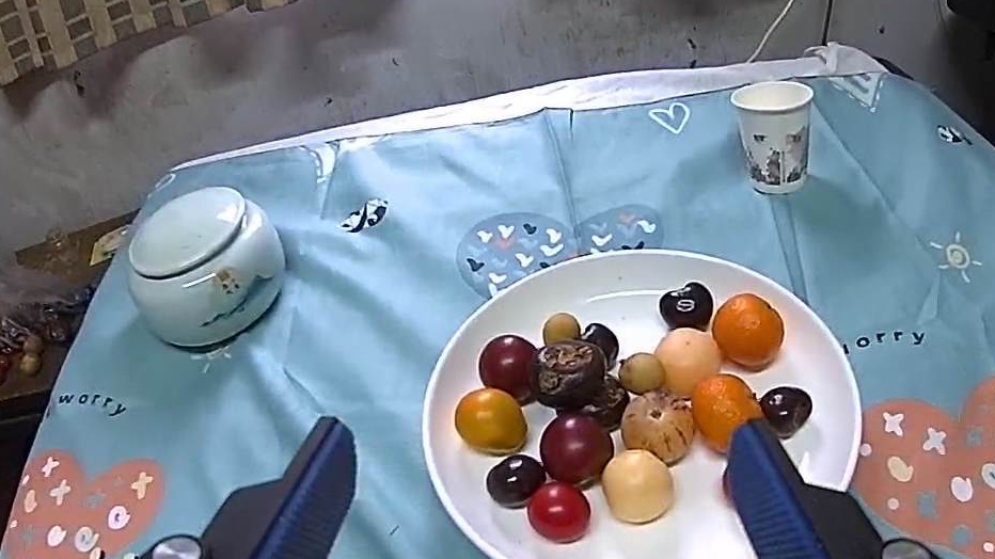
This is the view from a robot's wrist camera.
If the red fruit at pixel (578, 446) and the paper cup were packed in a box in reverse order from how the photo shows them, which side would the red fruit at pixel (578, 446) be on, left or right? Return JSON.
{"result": "right"}

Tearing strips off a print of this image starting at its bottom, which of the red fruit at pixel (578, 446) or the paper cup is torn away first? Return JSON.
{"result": "the red fruit"}

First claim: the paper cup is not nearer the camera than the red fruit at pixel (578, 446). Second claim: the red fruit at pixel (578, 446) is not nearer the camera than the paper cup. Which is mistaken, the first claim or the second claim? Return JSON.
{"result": "the second claim"}

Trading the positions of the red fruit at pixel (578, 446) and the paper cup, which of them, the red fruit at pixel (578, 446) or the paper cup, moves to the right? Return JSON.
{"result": "the red fruit"}

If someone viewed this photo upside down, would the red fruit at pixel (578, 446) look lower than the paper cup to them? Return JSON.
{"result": "no"}

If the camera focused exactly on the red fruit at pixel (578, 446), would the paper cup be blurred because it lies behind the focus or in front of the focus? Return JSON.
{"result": "behind the focus"}

